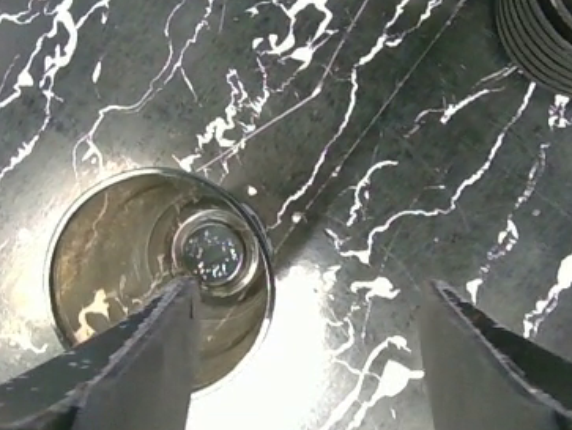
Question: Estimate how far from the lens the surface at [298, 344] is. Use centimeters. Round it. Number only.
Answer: 32

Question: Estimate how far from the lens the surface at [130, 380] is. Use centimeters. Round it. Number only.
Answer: 10

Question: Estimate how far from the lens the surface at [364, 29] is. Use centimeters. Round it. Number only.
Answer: 31

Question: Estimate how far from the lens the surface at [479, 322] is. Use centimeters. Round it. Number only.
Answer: 11

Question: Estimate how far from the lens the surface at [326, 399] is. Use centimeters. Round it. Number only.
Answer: 33

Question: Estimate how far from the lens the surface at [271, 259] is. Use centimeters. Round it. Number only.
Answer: 32

